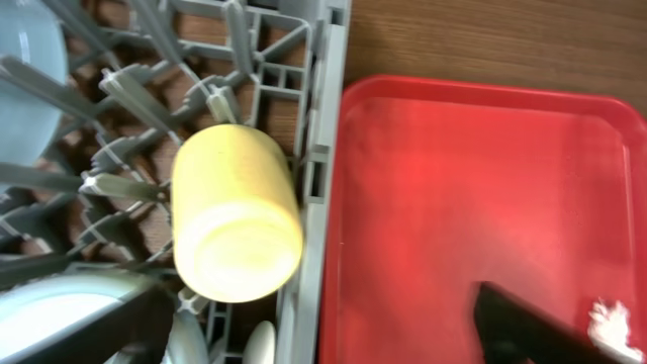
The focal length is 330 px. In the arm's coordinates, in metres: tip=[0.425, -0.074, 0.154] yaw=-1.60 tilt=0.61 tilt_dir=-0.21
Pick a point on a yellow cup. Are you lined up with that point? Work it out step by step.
Yellow cup: pixel (238, 213)
Going straight down, the gripper lands at: (305, 272)
Gap right in the picture ≈ -0.030 m
Gap up in the picture ≈ 0.026 m
Picture right, in the arm's axes = (cos(yaw), sin(yaw)) = (cos(-1.60), sin(-1.60)) = (-0.029, -1.000)
Picture up, in the arm's axes = (-sin(yaw), cos(yaw)) = (1.000, -0.029)
Move = gap right × picture right + gap up × picture up = -0.030 × (-0.029, -1.000) + 0.026 × (1.000, -0.029) = (0.027, 0.029) m
Target = tip + move = (0.425, -0.074) + (0.027, 0.029) = (0.452, -0.045) m
Distance to move = √(0.027² + 0.029²) = 0.040 m
Lined up (within 0.02 m)? 0.040 ≥ 0.02, so no
